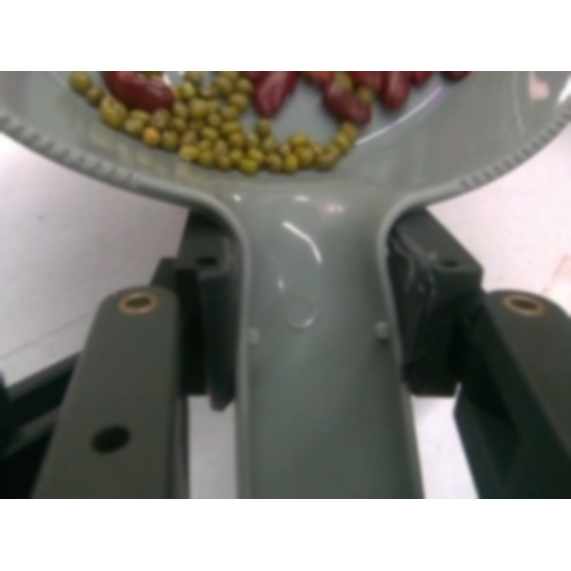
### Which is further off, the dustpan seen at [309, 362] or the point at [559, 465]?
The dustpan seen at [309, 362] is more distant.

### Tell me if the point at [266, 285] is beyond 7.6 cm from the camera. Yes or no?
yes

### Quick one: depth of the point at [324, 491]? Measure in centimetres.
8.3 cm from the camera.

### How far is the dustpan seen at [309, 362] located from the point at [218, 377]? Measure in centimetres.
About 1.8 cm, straight-line.

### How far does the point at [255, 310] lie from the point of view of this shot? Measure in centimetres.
The camera is 9.6 cm from the point at [255, 310].

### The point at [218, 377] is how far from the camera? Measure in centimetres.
It's 8.6 cm away.

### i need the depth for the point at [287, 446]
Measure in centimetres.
Around 8.6 cm.

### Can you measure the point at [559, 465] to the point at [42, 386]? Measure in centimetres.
About 7.1 cm apart.

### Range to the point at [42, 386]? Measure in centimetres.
Maybe 7.1 cm.

